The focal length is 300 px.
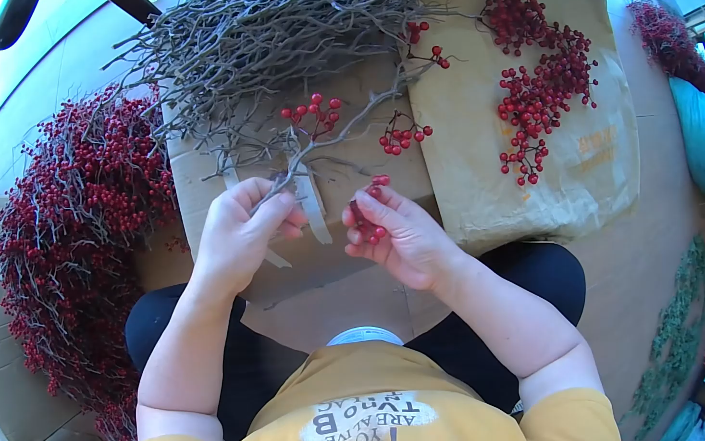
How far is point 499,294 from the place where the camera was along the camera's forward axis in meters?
0.279

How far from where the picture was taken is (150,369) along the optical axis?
0.237 meters

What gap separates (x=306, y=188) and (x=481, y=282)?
0.738 feet

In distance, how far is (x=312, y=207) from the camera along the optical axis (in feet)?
1.147

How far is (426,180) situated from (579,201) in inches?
11.70

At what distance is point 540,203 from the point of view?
0.367 meters

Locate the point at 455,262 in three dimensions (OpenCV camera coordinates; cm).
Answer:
(10.3, 4.1, 28.0)

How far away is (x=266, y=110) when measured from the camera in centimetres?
32.3

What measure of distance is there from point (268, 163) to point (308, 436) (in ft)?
1.003

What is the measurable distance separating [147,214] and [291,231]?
1.767ft

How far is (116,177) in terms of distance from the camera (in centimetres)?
50.4

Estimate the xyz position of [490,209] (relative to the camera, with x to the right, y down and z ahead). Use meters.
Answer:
(0.179, -0.016, 0.355)

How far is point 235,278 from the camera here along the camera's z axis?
0.238 m

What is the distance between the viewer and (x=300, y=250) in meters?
0.522

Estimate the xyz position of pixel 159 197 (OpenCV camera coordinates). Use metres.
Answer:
(-0.448, -0.057, 0.583)

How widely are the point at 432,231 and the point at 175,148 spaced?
33.9cm

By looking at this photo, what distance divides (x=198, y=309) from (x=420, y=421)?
0.222 metres

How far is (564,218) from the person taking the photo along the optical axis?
0.379 m
